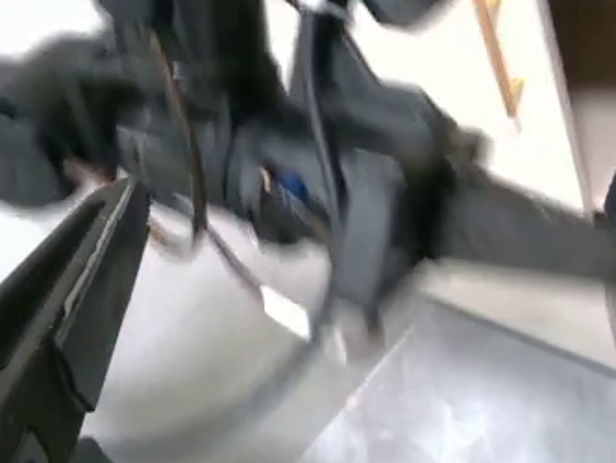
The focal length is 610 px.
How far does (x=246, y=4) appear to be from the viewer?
0.697 ft

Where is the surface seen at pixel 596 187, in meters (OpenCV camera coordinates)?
(0.334, -0.050, 0.684)

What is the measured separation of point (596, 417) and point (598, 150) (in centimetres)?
43.2

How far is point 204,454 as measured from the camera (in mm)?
1026

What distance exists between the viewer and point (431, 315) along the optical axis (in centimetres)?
120.2

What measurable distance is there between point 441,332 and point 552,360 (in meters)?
0.220

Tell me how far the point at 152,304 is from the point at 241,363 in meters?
0.200

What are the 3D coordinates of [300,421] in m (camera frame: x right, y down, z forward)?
(-0.012, 0.346, 1.124)

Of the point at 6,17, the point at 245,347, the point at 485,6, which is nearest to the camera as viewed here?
the point at 485,6

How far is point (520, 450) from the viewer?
940 millimetres

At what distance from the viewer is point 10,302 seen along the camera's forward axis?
8.8 cm

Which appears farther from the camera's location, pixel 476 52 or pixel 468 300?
pixel 468 300

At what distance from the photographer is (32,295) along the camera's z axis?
0.299 feet

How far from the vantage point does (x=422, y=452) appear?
3.361ft

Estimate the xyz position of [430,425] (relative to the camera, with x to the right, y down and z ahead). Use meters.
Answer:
(0.212, 0.333, 1.052)

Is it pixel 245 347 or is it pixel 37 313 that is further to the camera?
pixel 245 347

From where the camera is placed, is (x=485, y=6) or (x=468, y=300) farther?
(x=468, y=300)

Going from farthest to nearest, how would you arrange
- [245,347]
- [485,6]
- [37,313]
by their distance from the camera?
[245,347] → [485,6] → [37,313]

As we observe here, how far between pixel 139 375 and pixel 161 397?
0.059m

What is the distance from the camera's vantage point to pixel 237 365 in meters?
1.010

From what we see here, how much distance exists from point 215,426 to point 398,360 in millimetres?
370

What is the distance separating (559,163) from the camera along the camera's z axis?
2.106 ft

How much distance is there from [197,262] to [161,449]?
1.013ft
